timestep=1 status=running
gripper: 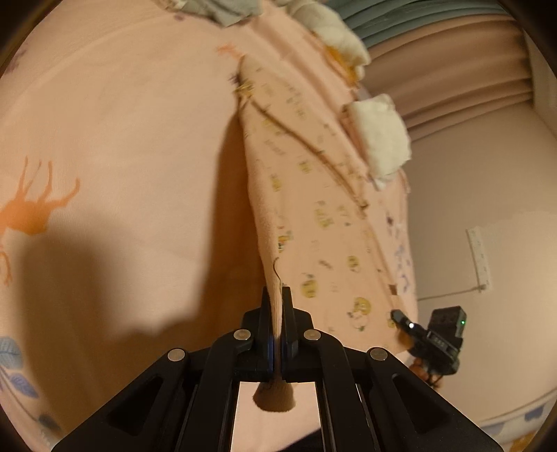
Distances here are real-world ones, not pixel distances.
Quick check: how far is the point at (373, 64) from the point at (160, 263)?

136.3cm.

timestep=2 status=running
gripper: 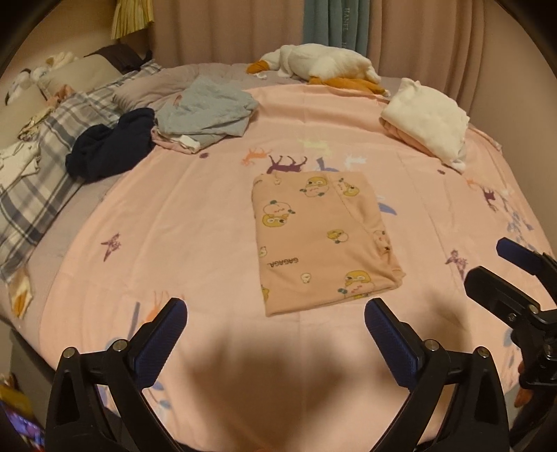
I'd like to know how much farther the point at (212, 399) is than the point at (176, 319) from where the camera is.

7.6cm.

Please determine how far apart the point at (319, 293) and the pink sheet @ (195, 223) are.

20.8cm.

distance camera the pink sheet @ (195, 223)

30.9cm.

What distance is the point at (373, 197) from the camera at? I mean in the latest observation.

27.4cm.

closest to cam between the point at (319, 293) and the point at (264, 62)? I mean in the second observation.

The point at (319, 293).

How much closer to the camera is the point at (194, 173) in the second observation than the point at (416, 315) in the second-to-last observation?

29.3cm.

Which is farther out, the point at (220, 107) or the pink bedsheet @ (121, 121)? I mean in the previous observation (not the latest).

The point at (220, 107).

